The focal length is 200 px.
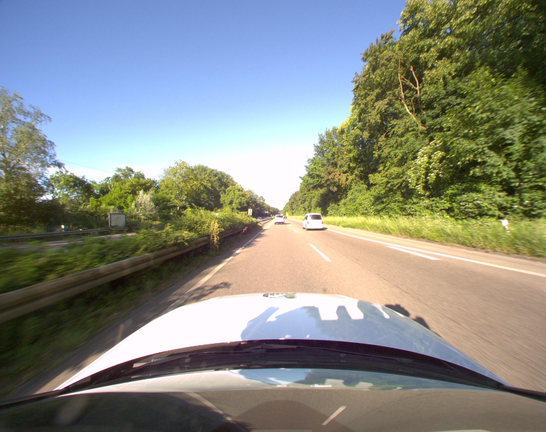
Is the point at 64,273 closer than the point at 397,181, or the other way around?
the point at 64,273

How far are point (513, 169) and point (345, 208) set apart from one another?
2490cm

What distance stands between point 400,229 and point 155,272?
15001mm

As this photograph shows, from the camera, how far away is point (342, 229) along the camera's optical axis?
2040cm

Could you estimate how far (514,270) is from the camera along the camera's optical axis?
211 inches

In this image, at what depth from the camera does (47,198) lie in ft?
60.5

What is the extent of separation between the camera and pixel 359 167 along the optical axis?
104ft

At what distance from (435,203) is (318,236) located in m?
8.74

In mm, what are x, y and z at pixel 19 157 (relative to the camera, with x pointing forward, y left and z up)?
(16999, 21442, 4693)

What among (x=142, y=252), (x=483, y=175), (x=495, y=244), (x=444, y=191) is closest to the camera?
(x=142, y=252)

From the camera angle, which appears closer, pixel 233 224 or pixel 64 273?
pixel 64 273

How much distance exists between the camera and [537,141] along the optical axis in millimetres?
8808

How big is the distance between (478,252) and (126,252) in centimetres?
1149

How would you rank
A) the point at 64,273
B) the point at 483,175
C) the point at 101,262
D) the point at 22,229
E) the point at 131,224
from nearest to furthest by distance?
the point at 64,273
the point at 101,262
the point at 483,175
the point at 22,229
the point at 131,224

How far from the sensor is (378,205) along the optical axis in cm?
2272

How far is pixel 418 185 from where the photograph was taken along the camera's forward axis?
15090 mm

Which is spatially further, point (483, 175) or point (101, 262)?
point (483, 175)

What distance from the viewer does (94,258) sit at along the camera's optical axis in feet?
11.0

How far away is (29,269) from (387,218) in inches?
791

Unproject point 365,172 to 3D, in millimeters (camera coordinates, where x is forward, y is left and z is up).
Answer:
(36078, -15594, 7290)

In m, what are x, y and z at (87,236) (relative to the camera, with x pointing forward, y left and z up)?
(5.14, 4.77, -0.53)

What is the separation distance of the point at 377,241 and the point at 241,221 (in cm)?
810

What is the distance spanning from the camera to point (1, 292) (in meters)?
2.28
